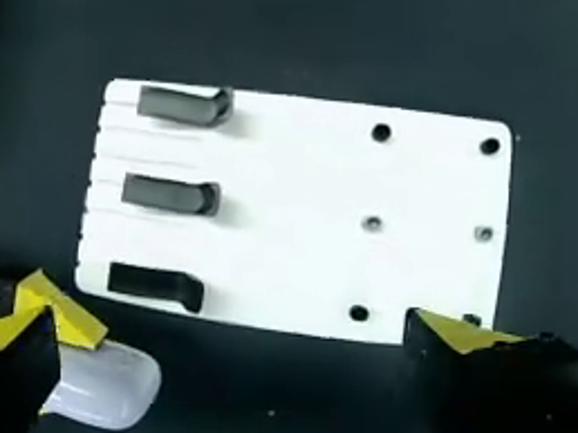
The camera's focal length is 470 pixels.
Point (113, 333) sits 326 mm from the camera.
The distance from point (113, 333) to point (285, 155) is 180 mm.
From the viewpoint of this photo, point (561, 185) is 321 mm away.
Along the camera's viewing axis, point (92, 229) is 320 mm out.
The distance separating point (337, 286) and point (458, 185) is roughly 108 mm.
